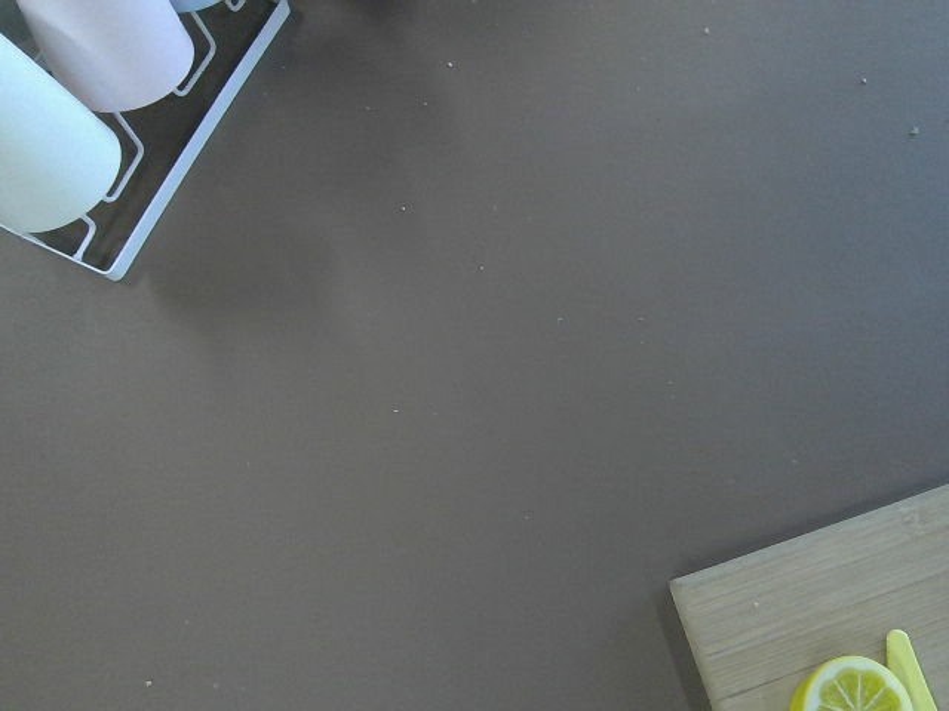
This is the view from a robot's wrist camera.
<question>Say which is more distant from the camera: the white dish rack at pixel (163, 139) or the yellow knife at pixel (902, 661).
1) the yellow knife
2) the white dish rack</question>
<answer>2</answer>
